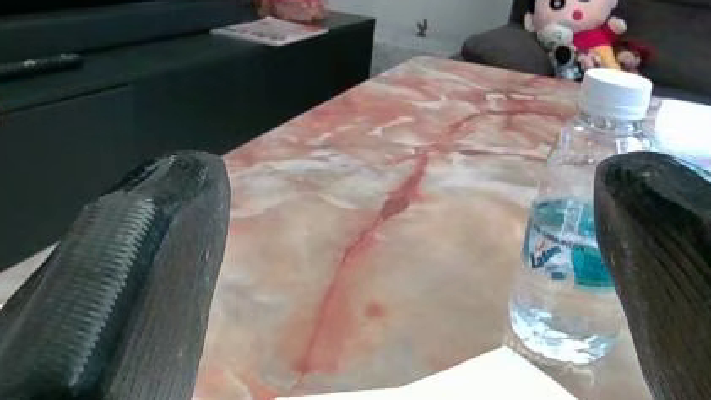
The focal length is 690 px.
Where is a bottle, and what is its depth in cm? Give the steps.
Position in the image: (566, 316)
Opposite edges: (558, 361), (604, 69)
Span in the image = √((604 - 558)² + (361 - 69)²) = 296 px
Real span ≈ 13.6 cm
Depth = focal length · real span / span in the image = 690 · 13.6 / 296 = 31.7 cm
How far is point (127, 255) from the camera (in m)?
0.067
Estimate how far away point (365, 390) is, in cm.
28.8
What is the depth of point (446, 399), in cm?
26.9
